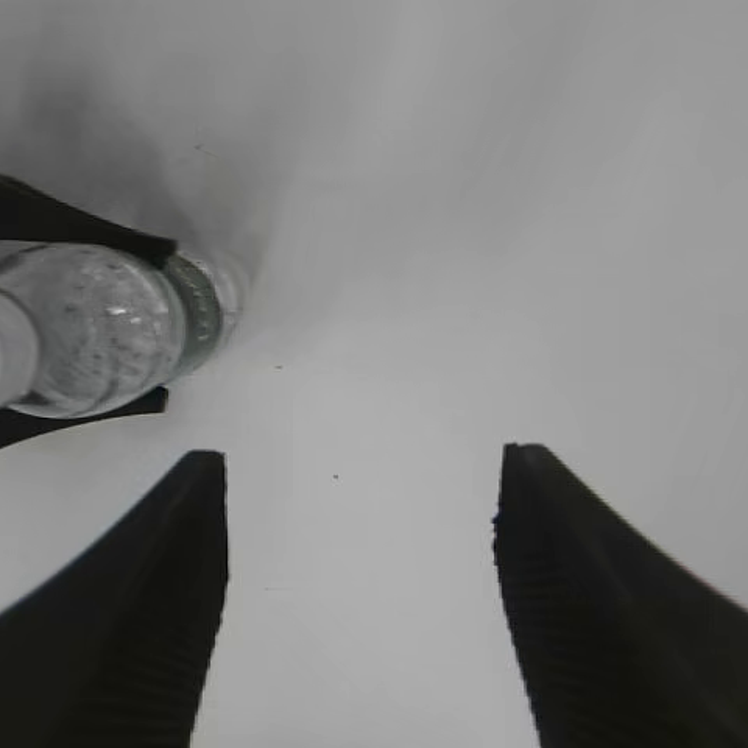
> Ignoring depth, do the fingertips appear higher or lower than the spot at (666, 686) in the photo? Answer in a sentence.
In the photo, the fingertips appear higher than the spot at (666, 686).
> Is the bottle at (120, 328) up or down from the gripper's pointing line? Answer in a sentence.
To aim directly at the bottle at (120, 328), the end effector must shift, in its own frame, down.
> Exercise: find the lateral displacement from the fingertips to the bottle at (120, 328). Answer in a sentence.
Laterally, the bottle at (120, 328) lies away from the gripper tips by 79mm to the left.
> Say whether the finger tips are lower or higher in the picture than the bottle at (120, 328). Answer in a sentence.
In the picture, the finger tips appear lower than the bottle at (120, 328).
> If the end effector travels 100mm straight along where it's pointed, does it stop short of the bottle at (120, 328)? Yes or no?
yes
